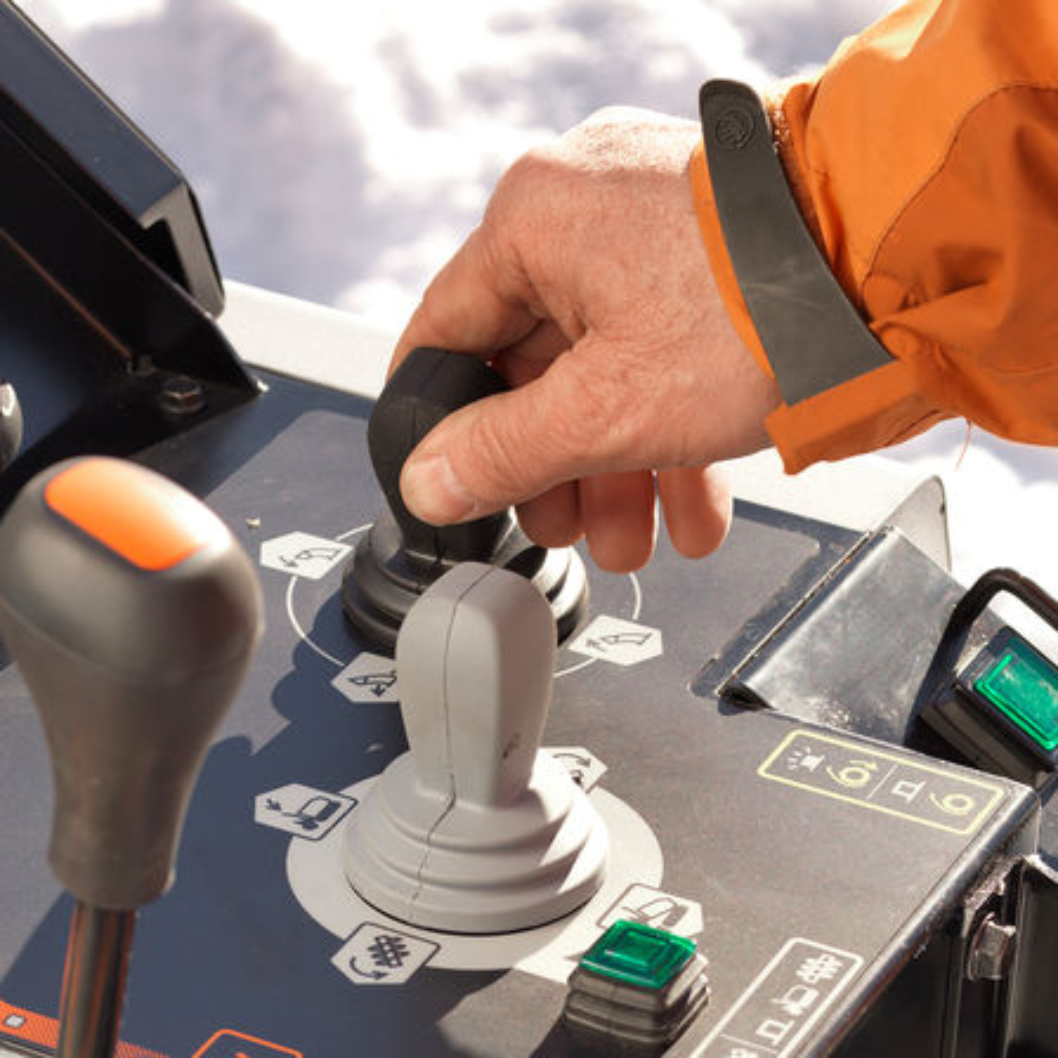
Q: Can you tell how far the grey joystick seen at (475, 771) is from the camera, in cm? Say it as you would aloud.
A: seventy-seven centimetres
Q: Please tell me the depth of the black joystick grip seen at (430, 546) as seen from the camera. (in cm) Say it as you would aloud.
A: eighty-six centimetres
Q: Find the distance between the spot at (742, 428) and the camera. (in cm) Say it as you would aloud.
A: seventy-nine centimetres
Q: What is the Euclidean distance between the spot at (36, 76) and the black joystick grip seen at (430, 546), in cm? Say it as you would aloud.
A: twenty-one centimetres
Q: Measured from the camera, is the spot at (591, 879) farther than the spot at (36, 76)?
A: no
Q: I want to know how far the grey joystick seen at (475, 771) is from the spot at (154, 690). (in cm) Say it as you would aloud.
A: twenty centimetres
